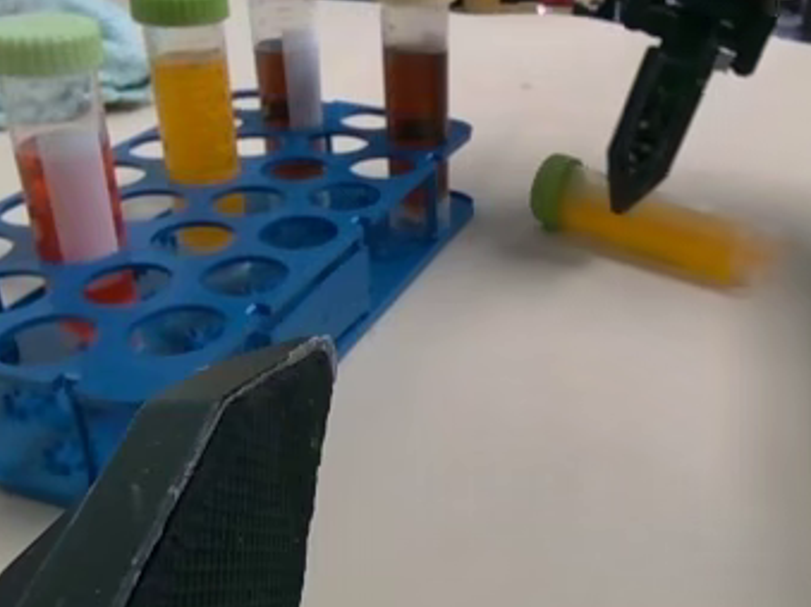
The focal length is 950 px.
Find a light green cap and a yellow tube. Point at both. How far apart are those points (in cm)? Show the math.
Light green cap: pixel (25, 44), depth: about 26.9 cm
Yellow tube: pixel (678, 237), depth: about 41.3 cm
Difference across the image: about 21.2 cm
Depth difference = 41.3 - 26.9 = 14.4 cm
Total distance = sqrt(difference across the image^2 + depth difference^2) = sqrt(21.2^2 + 14.4^2) = 25.6 cm
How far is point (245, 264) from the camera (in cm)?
31.3
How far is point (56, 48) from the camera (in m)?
0.272
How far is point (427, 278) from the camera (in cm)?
39.9
